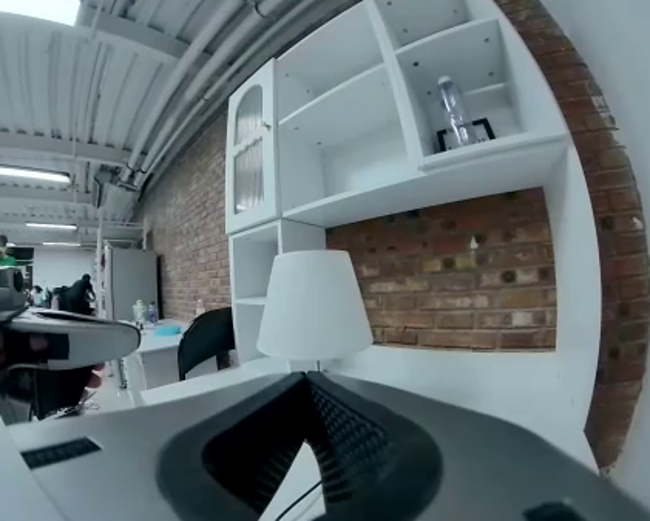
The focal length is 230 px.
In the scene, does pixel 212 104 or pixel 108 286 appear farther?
pixel 108 286

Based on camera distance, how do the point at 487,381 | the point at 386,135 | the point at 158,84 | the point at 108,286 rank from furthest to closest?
1. the point at 108,286
2. the point at 158,84
3. the point at 386,135
4. the point at 487,381

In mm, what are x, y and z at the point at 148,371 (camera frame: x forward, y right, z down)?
(955, -905, 580)

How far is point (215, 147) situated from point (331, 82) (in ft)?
3.784

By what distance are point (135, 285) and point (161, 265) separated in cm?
36.6

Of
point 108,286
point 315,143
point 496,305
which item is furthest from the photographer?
point 108,286

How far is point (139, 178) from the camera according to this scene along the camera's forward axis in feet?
8.060

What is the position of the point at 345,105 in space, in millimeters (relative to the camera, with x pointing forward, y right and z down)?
(621, 64, -458)

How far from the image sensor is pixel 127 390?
171.2 cm

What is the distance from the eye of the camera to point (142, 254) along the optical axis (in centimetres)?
212.0

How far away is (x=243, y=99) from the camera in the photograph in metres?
0.814

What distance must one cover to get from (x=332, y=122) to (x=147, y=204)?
3354mm

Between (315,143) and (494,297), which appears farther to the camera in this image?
(315,143)

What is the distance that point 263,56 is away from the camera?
1.272m

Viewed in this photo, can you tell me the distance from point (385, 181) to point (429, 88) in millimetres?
362

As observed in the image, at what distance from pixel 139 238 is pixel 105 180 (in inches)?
44.19

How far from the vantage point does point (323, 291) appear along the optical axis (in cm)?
36.2

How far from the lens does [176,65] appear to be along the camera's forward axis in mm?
1117

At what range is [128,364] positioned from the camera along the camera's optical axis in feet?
4.526

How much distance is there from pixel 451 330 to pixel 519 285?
0.237 meters

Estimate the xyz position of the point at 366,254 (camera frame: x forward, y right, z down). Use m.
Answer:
(0.836, 0.151, -0.022)

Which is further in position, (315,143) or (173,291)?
(173,291)

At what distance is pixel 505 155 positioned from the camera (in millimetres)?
341
